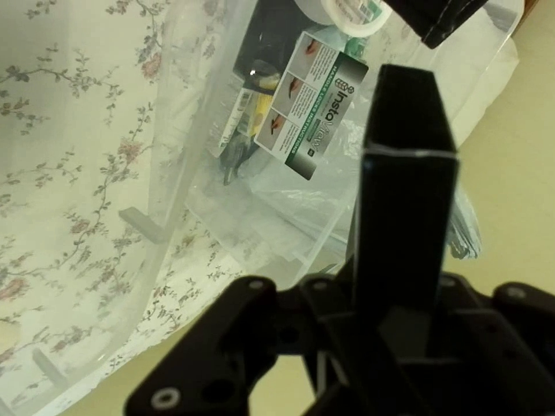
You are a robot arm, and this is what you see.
How far is it from the spot at <199, 280> over to the printed card located at <313, 107> in inches?
22.4 in
How far away from the viewer does the printed card located at <313, 107> sit in inches?
20.4 in
quick q: the spot at <207, 127> farther from cam than the spot at <9, 281>? True or false?
True
The spot at <520, 305> closer than the spot at <199, 280>? True or false?
True
